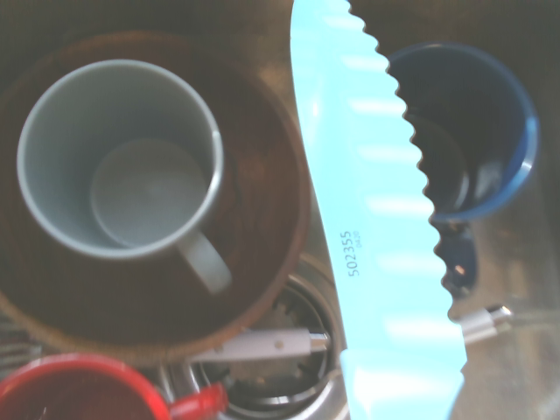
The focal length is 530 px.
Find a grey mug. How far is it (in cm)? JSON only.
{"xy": [122, 163], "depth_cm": 32.7}
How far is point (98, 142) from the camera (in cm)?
31.0
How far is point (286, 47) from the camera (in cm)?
34.8
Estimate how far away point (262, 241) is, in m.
0.322
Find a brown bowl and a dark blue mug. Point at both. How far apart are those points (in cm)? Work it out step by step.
Brown bowl: pixel (262, 210), depth ≈ 32.6 cm
Dark blue mug: pixel (464, 132), depth ≈ 33.0 cm
Offset in the image plane ≈ 13.4 cm
Depth offset = 33.0 - 32.6 = 0.4 cm
Total distance = √(offset in the image plane² + depth offset²) = √(13.4² + 0.4²) = 13.4 cm
